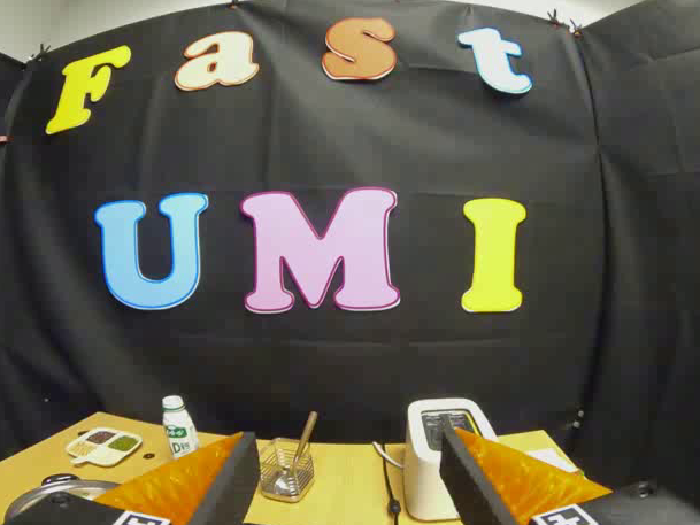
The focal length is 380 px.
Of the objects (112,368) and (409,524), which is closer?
(409,524)

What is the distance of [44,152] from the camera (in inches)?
31.27

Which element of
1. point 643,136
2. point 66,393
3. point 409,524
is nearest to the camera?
point 409,524

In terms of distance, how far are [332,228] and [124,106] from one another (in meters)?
0.761

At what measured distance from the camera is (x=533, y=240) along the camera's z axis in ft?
2.886

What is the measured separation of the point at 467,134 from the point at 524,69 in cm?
38.2

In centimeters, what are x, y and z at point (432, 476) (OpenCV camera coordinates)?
(11.3, 32.6, 41.0)

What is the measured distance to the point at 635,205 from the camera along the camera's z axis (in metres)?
0.777

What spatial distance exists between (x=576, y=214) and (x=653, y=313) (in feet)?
1.249

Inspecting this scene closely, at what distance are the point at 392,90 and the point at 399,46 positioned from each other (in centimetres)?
18.8

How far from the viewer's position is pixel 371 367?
0.861m

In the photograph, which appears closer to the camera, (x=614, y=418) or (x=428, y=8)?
(x=614, y=418)

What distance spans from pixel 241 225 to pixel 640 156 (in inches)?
43.31

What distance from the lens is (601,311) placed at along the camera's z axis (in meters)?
0.874

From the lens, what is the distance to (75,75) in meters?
0.813

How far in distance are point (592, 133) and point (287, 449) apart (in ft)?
4.106

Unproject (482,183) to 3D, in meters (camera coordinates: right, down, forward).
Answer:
(0.338, -0.232, 0.881)

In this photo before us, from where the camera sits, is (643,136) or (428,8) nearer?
(643,136)

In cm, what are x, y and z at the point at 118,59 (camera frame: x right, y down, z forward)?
(-74.6, -76.2, 84.2)

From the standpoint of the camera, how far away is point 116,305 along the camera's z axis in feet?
2.776

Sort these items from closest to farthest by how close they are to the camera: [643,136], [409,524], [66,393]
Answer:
[409,524]
[643,136]
[66,393]

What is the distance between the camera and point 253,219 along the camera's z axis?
2.821ft

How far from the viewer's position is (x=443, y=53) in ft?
2.918
